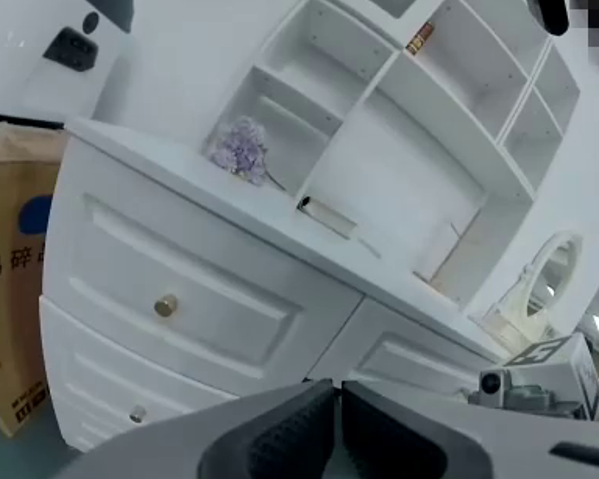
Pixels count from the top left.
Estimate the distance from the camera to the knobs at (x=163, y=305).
22.6 centimetres
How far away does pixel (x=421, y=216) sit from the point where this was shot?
83.0 centimetres
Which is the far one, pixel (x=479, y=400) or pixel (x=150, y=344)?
Pixel (x=150, y=344)
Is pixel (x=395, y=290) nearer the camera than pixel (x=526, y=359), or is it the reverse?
Pixel (x=526, y=359)
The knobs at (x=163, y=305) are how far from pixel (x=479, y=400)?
31.0 centimetres
